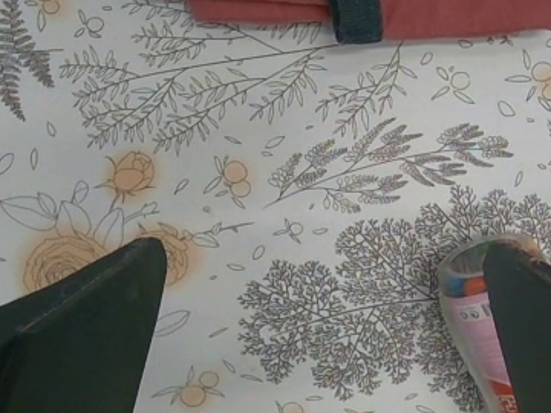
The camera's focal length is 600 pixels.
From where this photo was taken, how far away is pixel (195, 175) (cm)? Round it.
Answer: The depth is 27cm.
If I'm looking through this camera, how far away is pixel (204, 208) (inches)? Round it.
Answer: Maybe 11in.
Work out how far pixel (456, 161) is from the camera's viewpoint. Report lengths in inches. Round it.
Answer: Somewhere near 10in.
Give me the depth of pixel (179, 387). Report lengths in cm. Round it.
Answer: Roughly 29cm.
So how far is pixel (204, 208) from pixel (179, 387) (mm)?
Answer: Somewhere around 85mm.
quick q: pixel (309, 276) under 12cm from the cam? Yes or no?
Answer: no
